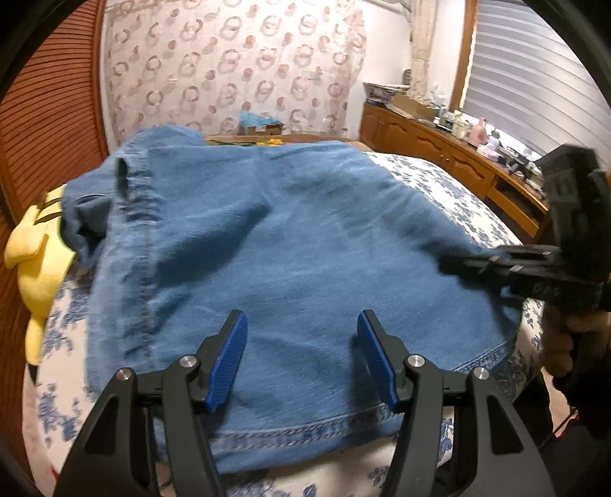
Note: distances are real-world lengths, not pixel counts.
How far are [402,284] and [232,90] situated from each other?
6.752 ft

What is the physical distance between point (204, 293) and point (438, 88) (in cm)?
234.8

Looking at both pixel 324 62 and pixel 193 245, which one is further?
pixel 324 62

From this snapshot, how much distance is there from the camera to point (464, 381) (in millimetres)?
63

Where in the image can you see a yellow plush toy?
(34, 260)

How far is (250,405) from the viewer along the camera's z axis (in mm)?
92

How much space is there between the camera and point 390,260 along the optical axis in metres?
0.176

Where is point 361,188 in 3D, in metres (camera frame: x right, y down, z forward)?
(0.056, -0.063, 0.215)

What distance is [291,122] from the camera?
1.886 m

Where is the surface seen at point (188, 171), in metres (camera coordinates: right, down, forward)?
(-0.096, -0.069, 0.171)

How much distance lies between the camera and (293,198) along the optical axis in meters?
0.207

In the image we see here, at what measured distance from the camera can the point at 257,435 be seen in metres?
0.081

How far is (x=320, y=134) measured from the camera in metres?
2.027

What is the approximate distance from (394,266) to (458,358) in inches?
3.32

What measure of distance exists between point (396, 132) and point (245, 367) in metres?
2.041

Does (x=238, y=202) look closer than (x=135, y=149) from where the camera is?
Yes

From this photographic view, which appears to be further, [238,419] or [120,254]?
[120,254]

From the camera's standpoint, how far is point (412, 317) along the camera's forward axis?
14.0 centimetres

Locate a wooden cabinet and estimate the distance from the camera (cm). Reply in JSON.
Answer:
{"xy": [438, 141], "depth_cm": 127.5}
